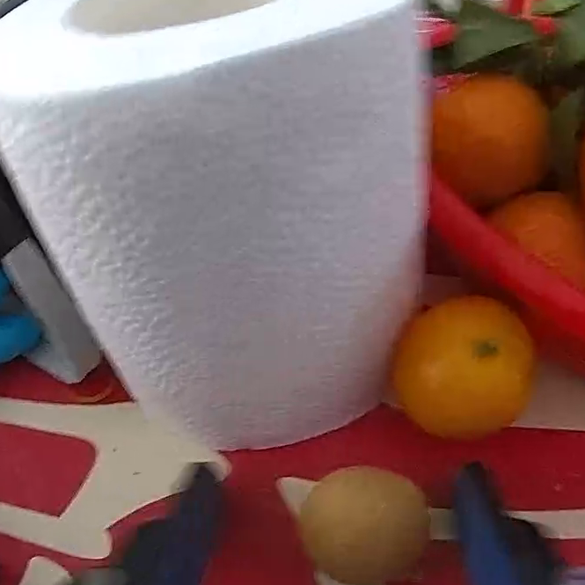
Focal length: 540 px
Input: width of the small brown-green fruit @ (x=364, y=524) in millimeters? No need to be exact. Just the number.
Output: 27
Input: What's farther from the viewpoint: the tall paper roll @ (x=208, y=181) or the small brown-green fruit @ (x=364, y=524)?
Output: small brown-green fruit
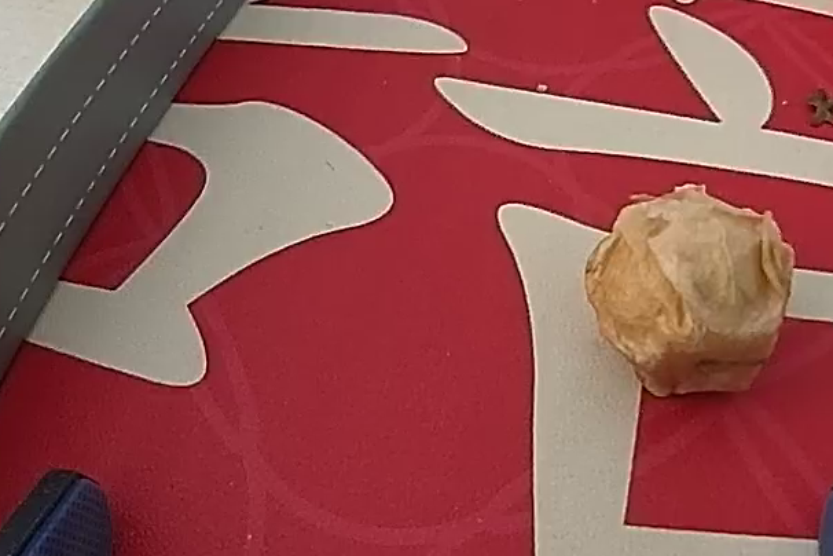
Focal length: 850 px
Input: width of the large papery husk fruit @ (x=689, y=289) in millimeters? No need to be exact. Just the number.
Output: 29
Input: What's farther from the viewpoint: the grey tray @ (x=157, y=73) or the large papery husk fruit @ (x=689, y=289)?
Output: grey tray
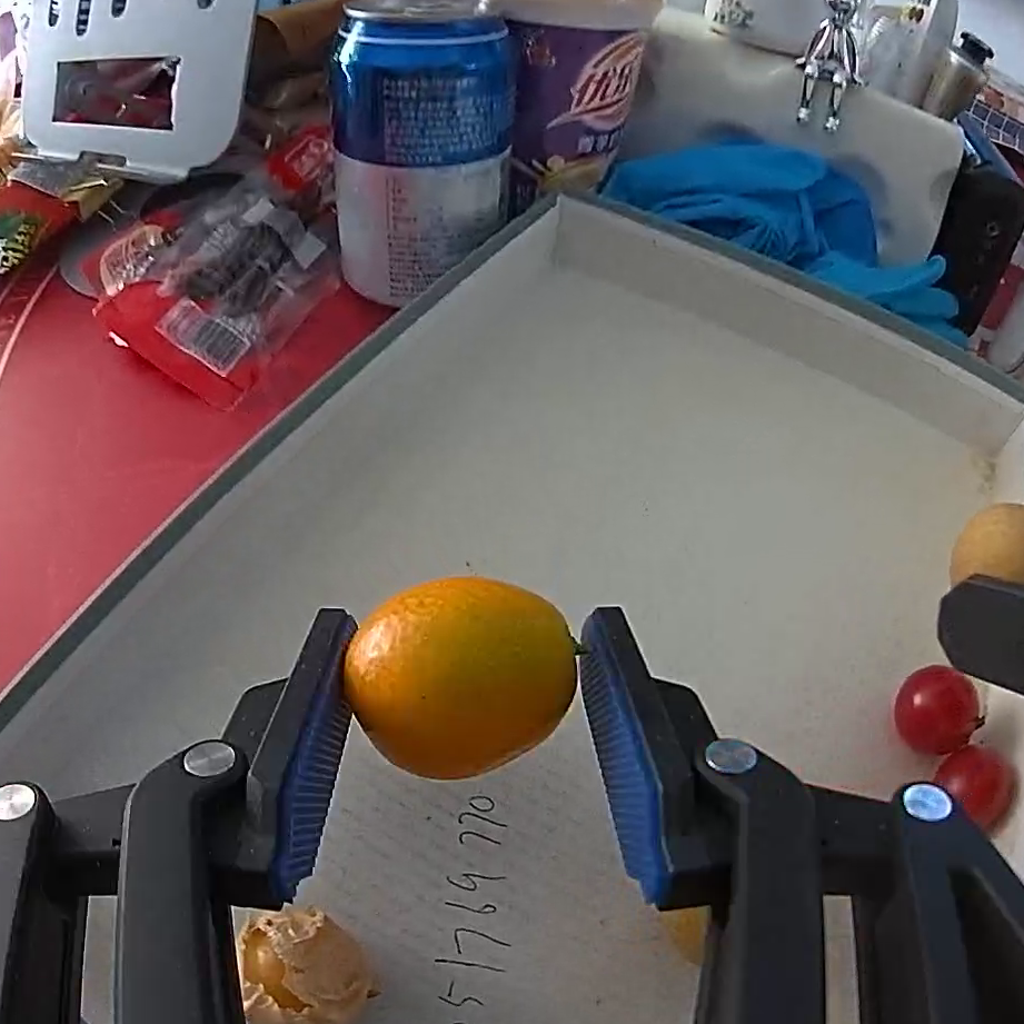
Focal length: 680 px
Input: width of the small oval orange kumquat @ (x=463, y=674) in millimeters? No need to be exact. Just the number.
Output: 36
